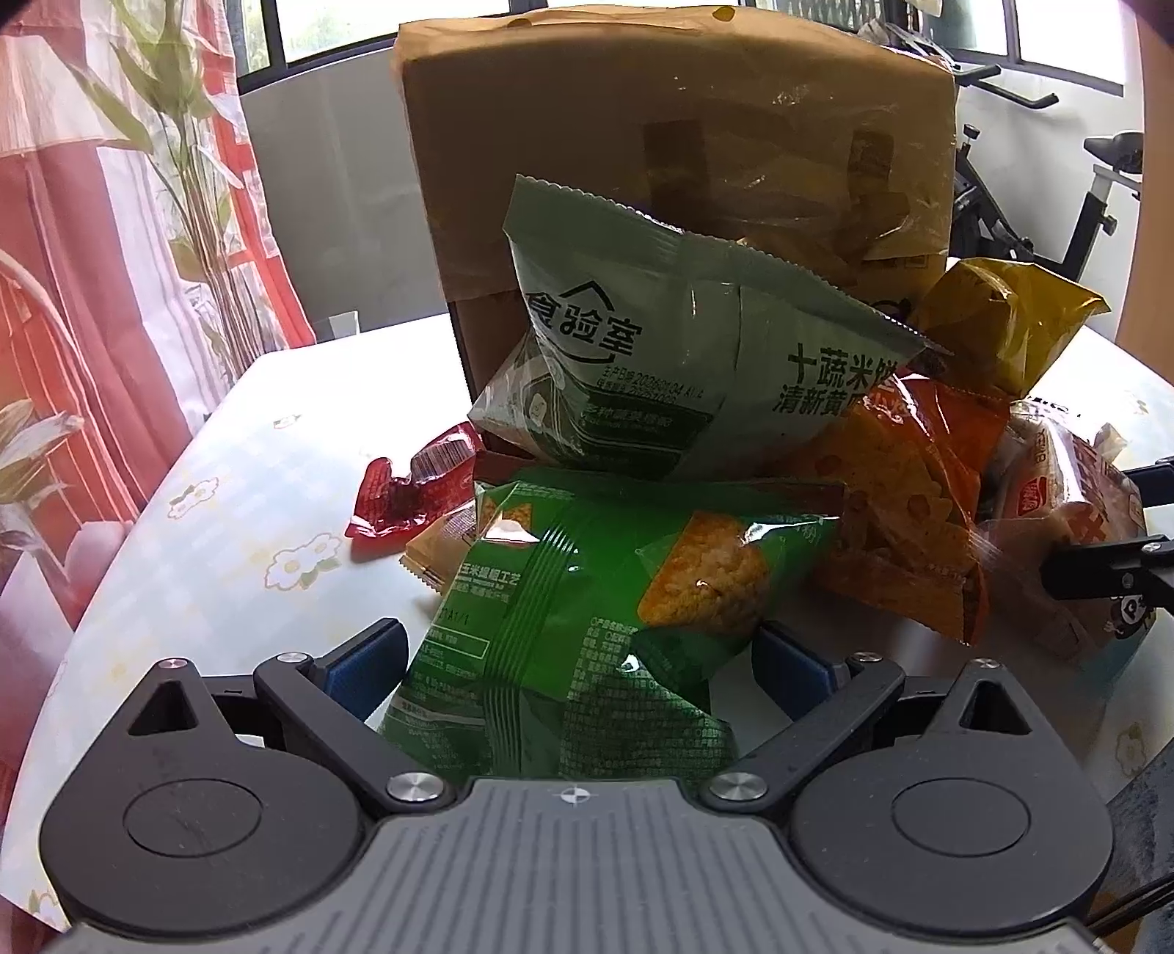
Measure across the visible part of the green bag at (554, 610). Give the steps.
Real size ≈ 6.5 cm
Edge pixels: (460, 569), (708, 679)
Size in pixels = √((708 - 460)² + (679 - 569)²) = 271 px
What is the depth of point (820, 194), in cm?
22.0
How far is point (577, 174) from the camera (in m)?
0.20
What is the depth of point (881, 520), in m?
0.17
